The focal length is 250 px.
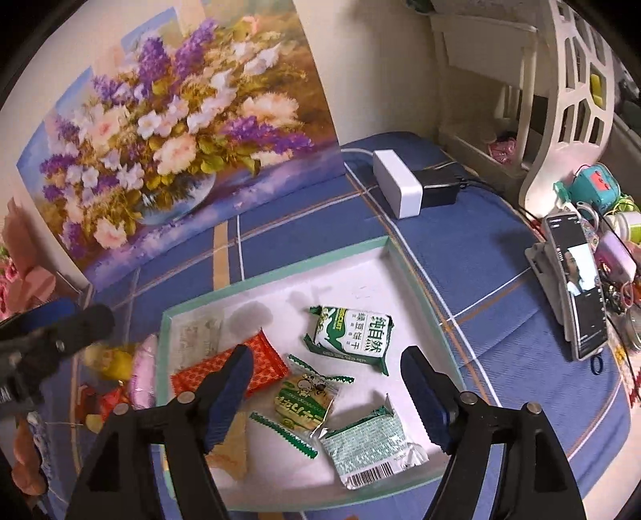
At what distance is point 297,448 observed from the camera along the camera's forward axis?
0.171 metres

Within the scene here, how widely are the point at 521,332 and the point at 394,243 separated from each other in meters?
0.170

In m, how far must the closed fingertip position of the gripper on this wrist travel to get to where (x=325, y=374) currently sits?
0.102

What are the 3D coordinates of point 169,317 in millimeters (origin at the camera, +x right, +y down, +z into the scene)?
(-199, 46, 269)

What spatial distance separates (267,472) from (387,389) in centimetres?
13.8

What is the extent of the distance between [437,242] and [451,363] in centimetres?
15.6

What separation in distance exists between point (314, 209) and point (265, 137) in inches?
5.38

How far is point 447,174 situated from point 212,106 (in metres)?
0.347

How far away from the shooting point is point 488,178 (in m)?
0.346

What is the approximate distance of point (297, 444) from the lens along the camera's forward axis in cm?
17.2

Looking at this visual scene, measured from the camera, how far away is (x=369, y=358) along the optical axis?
19.9 centimetres

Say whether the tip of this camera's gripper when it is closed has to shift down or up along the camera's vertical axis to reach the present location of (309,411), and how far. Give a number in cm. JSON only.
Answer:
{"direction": "down", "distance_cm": 6.9}

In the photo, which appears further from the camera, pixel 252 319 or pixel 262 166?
pixel 262 166

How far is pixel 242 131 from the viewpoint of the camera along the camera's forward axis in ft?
0.974

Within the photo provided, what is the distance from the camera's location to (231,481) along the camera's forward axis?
0.170 m

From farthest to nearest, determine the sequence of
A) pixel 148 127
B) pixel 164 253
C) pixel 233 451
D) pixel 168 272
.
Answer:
pixel 164 253 > pixel 168 272 > pixel 148 127 > pixel 233 451

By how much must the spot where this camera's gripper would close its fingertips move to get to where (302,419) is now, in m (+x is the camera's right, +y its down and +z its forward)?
(-0.019, 0.075, 0.048)

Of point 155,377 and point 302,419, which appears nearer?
point 302,419

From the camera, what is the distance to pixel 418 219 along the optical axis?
0.297m

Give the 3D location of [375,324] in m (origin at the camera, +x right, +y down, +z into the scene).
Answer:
(0.044, 0.037, 0.208)

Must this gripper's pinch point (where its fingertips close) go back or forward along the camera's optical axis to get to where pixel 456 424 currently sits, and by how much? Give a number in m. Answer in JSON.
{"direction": "back", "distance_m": 0.067}

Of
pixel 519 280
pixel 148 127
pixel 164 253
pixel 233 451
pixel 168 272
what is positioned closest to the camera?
pixel 233 451

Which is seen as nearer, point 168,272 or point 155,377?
point 155,377

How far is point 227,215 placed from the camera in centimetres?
38.0

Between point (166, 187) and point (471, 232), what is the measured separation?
1.490 ft

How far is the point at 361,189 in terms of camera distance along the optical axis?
353 mm

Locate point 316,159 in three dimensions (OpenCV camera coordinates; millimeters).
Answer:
(-12, -193, 356)
